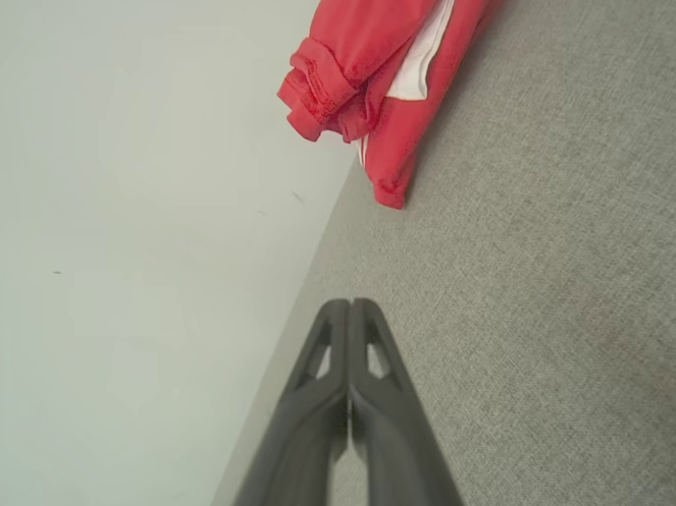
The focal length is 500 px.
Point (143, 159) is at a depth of 21.3 inches.
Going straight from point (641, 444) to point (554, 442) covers 1.2 inches.
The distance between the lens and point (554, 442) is 6.6 inches.
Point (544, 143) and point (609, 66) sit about 1.5 inches from each other.
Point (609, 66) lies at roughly 7.4 inches from the camera.
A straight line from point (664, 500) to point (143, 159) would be 20.9 inches long.
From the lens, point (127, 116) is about 20.5 inches away.
